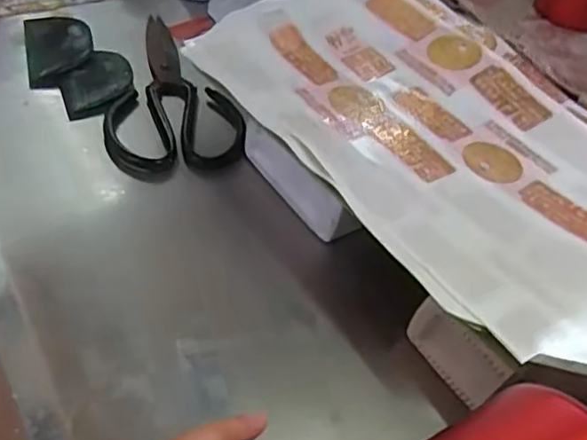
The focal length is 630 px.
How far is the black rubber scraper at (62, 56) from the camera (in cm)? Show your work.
Edge pixels: (56, 16), (56, 87)
Actual size across the view ≈ 6.0 cm
Size in the image = 87 - 16 = 71 px
Distance from the camera = focal length × actual size / size in the image = 630 × 6.0 / 71 = 53.2 cm
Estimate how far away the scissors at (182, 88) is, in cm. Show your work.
Edge pixels: (157, 15), (157, 179)
Actual size across the view ≈ 13.2 cm
Size in the image = 179 - 15 = 164 px
Distance from the camera = focal length × actual size / size in the image = 630 × 13.2 / 164 = 50.7 cm
